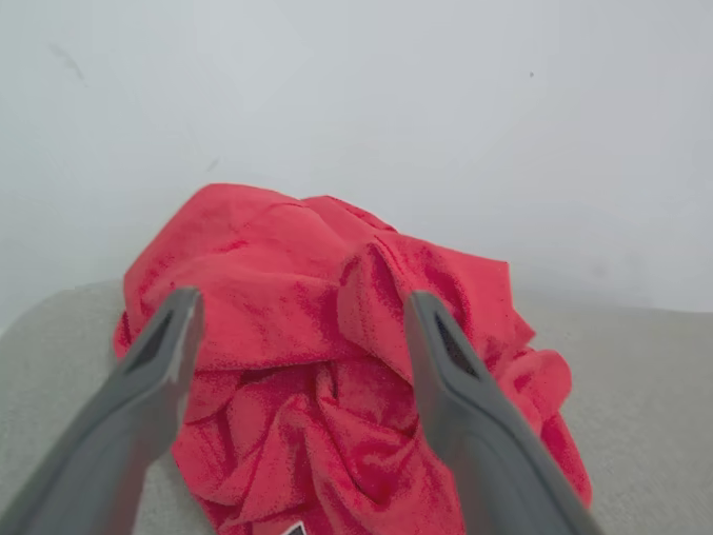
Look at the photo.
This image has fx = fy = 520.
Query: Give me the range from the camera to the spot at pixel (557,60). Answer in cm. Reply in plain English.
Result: The camera is 64.5 cm from the spot at pixel (557,60).
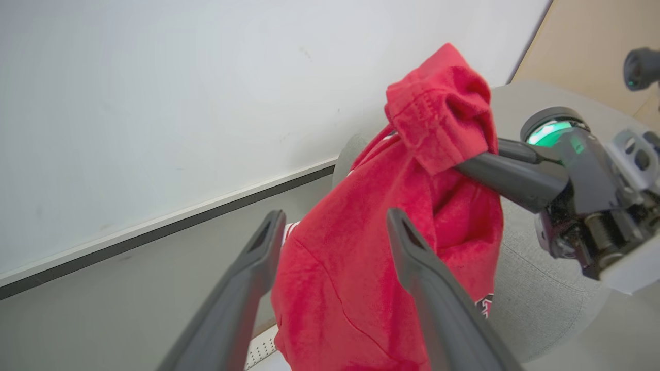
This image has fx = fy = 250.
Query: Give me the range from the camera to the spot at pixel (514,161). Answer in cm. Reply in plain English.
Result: The camera is 13.8 cm from the spot at pixel (514,161).
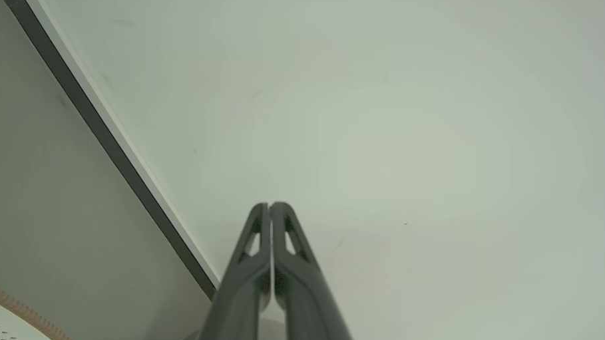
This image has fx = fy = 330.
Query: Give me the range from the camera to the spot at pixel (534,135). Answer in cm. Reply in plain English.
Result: The camera is 68.8 cm from the spot at pixel (534,135).
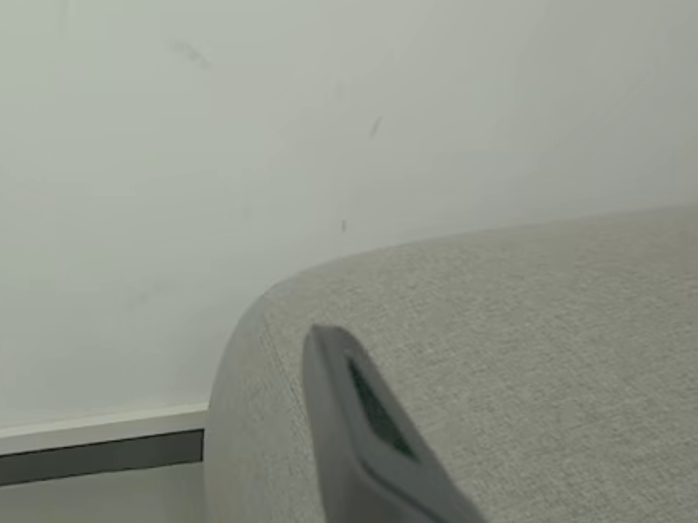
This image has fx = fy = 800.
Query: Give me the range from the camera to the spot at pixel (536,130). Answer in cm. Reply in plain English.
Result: The camera is 79.8 cm from the spot at pixel (536,130).
